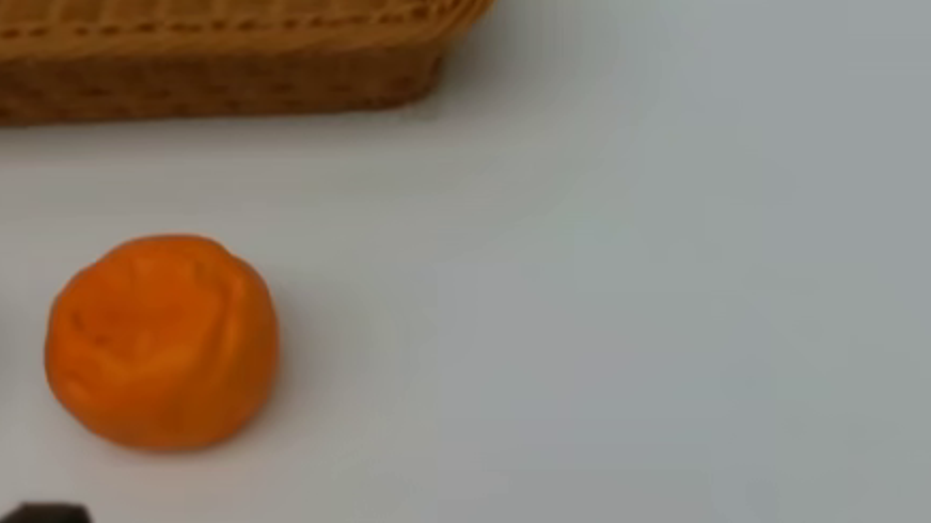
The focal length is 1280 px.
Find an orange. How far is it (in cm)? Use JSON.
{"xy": [163, 336], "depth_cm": 42.0}
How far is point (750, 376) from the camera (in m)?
0.461
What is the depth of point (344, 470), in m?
0.439
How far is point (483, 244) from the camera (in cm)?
50.6
